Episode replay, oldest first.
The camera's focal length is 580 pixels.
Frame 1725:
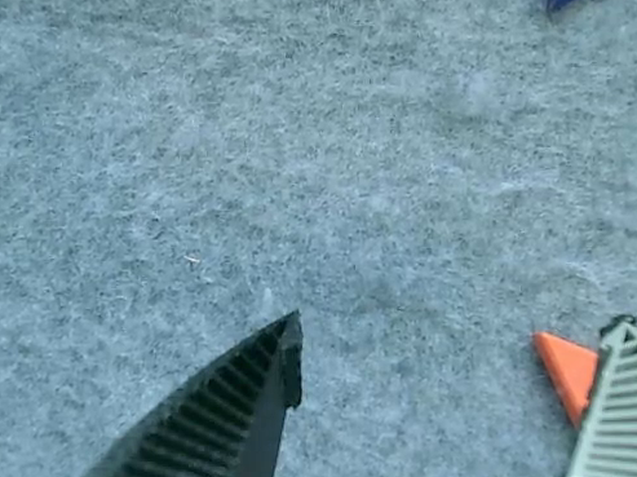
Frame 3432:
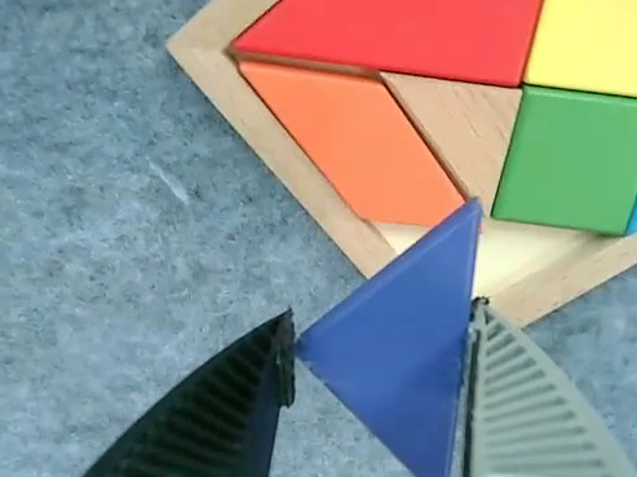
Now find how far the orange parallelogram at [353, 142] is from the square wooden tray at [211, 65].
3.9 cm
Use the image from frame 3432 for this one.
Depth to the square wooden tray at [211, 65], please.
14.2 cm
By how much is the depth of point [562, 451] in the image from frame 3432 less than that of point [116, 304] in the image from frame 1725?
9.2 cm
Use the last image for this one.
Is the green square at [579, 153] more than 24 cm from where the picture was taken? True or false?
false
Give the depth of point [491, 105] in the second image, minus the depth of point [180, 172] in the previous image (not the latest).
-4.3 cm
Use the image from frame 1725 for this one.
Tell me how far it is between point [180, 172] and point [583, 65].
12.9 cm
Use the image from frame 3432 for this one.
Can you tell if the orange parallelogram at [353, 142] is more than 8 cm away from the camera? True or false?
true
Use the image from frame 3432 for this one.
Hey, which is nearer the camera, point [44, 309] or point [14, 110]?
point [14, 110]
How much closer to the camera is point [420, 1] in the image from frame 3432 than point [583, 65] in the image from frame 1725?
4.6 cm
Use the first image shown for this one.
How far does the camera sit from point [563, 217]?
16.8 cm
